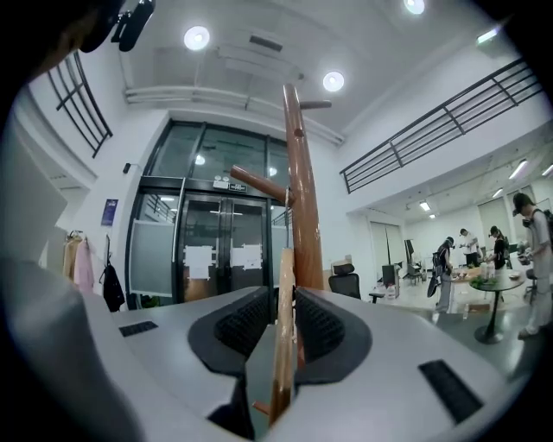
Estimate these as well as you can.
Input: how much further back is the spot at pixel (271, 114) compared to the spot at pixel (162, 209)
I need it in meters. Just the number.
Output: 1.00
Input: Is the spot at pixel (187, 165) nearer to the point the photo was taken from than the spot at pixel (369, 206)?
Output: Yes.
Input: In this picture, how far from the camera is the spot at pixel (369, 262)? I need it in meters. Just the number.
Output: 3.50
